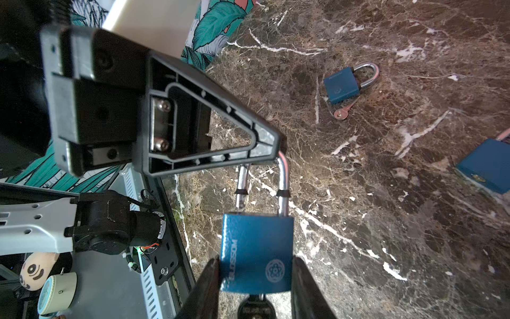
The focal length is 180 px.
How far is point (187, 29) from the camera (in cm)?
11.9
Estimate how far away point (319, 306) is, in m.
0.06
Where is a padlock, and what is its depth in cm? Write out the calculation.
Location: (257, 239)
Edge pixels: (223, 221), (293, 224)
Apparent size = √((293 − 223)² + (224 − 221)²) = 70 px
Physical size ≈ 3.6 cm
Distance = focal length × physical size ÷ apparent size = 180 × 3.6 ÷ 70 = 9.3 cm
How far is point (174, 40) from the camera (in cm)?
11.6
